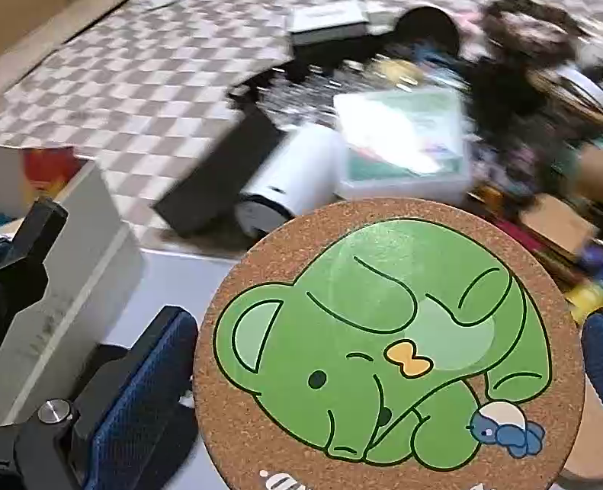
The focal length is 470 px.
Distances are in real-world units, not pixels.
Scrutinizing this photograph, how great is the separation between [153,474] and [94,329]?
0.440 ft

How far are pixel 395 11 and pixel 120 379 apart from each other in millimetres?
739

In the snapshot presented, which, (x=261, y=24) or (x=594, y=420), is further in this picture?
(x=261, y=24)

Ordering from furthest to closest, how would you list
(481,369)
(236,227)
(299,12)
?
(299,12), (236,227), (481,369)

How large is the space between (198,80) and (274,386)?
0.623 metres

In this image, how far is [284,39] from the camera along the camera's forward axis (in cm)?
70.0

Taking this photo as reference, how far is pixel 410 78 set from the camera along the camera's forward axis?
1.523 feet

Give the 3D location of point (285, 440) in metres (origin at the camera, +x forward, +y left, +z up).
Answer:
(0.101, 0.005, -0.044)

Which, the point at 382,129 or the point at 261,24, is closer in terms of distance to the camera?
the point at 382,129

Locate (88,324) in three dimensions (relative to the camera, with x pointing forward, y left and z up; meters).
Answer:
(0.354, 0.174, -0.068)

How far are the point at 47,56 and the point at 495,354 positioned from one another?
38.62 inches

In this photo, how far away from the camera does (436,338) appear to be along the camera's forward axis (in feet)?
0.351

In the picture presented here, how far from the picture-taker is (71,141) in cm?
59.9

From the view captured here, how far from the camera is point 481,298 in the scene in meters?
0.110

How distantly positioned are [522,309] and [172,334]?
0.275 ft

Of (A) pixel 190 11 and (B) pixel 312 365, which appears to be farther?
(A) pixel 190 11

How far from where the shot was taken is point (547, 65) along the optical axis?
480 millimetres

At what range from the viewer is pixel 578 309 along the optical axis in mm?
284

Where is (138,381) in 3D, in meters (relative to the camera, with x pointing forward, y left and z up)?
(0.090, 0.034, -0.028)

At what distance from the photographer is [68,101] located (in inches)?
26.28

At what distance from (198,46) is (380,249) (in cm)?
71.3

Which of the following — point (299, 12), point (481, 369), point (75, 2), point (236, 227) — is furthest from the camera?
point (75, 2)

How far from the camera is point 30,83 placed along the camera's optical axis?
733 millimetres
